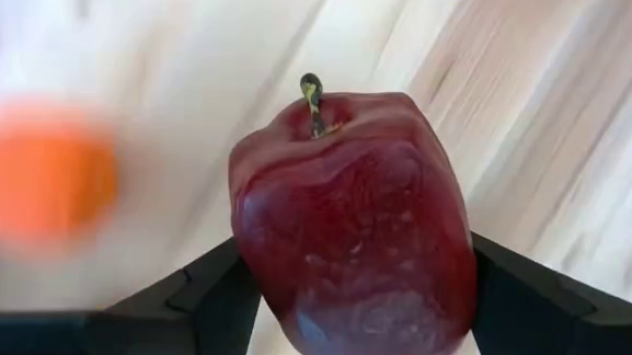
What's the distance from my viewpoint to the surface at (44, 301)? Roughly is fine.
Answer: 14 cm.
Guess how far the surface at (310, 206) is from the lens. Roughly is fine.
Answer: 7 cm.
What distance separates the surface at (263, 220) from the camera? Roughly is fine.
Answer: 7 cm.
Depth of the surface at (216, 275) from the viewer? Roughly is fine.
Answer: 7 cm.
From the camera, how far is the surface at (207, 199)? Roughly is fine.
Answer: 14 cm.
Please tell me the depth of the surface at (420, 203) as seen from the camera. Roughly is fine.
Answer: 7 cm.
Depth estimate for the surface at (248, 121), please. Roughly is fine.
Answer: 14 cm.
